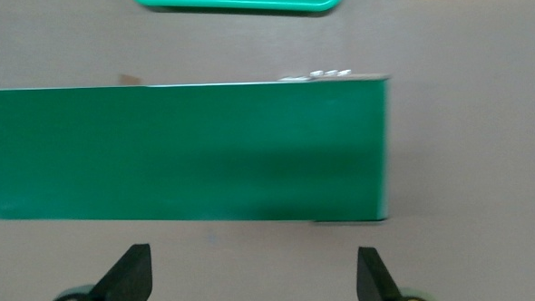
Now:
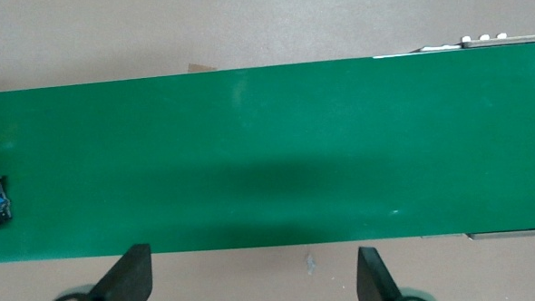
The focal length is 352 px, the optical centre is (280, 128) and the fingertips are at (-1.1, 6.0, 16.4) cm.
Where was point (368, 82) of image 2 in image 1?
[238, 102]
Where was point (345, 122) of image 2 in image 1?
[222, 131]
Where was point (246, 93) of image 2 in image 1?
[158, 104]
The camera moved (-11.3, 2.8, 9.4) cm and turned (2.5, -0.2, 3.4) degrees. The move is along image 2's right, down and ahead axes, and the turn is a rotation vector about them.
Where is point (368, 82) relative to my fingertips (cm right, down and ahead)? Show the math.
Match in image 1: (238, 102)
Lens distortion: small
Without the rotation = (238, 102) rotated by (-2.5, 0.2, -3.4) degrees = (238, 120)
Parallax in x = 238 - 368 = -130 px
Pixels from centre = 238 - 280 = -42 px
Depth = (focal length * move right - pixels from centre * move ahead) / parallax = (352 * (-11.3) - (-42) * 9.4) / (-130) = (-3977.6 - (-394.8)) / (-130) = -3582.8 / (-130) = 27.6 cm
Right of the camera = (x - centre x) * depth / focal length = (368 - 280) * 27.6 / 352 = 6.9 cm
Down from the camera = (y - centre y) * depth / focal length = (82 - 128) * 27.6 / 352 = -3.6 cm
Offset = (right, down, depth) - fingertips = (6.9, -3.6, 27.6) - (-1.1, 6.0, 16.4) = (8.0, -9.6, 11.2) cm
Is that point where the fingertips would close? no
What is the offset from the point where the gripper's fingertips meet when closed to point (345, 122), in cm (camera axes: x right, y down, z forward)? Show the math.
Match in image 1: (222, 131)
Lens distortion: small
Without the rotation = (222, 131) rotated by (-2.5, 0.2, -3.4) degrees = (224, 150)
Parallax in x = 224 - 345 = -121 px
Pixels from centre = 224 - 280 = -56 px
Depth = (focal length * move right - pixels from centre * move ahead) / parallax = (352 * (-11.3) - (-56) * 9.4) / (-121) = (-3977.6 - (-526.4)) / (-121) = -3451.2 / (-121) = 28.5 cm
Right of the camera = (x - centre x) * depth / focal length = (345 - 280) * 28.5 / 352 = 5.3 cm
Down from the camera = (y - centre y) * depth / focal length = (122 - 128) * 28.5 / 352 = -0.5 cm
Offset = (right, down, depth) - fingertips = (5.3, -0.5, 28.5) - (-1.1, 6.0, 16.4) = (6.4, -6.5, 12.1) cm
Is that point where the fingertips would close? no
